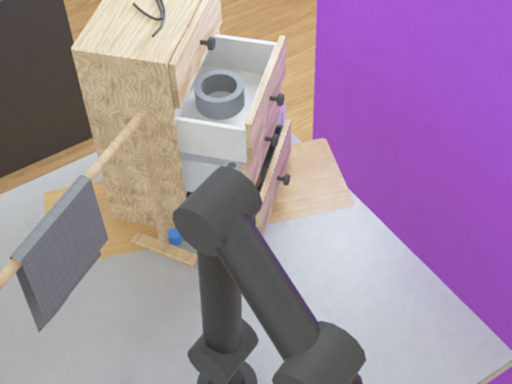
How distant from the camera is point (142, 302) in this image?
5.465 ft

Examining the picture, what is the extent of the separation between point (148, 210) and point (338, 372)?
2.764 feet

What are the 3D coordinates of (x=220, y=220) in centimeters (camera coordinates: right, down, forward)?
(-4.7, 3.8, 107.0)

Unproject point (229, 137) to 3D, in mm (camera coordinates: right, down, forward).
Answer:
(-51, -105, 1548)

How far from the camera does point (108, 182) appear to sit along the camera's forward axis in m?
1.729

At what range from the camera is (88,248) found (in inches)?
55.42

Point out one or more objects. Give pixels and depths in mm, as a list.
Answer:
- cylinder (174, 237): 1746 mm

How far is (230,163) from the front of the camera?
173.0 centimetres

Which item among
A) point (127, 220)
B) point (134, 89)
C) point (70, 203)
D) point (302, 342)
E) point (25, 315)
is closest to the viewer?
point (302, 342)

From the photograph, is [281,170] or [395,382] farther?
[281,170]

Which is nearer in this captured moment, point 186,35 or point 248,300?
point 248,300

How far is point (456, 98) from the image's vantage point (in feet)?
5.794

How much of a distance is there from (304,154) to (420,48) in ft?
1.208

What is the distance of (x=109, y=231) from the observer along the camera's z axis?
179.6 cm

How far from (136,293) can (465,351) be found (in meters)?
0.673

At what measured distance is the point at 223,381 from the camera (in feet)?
4.522

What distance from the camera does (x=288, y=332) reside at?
3.401 feet

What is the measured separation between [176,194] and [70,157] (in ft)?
4.869
